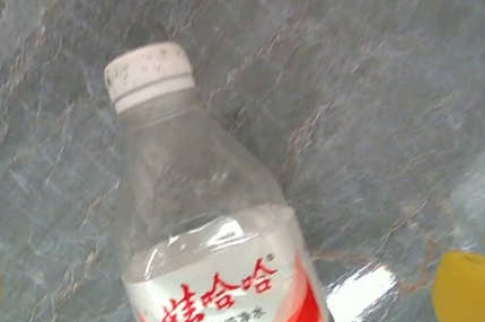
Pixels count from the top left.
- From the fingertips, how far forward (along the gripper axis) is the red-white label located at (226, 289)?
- I'd say 0.025 metres.
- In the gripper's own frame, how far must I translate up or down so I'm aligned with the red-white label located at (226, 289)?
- Shift 0.035 metres down.
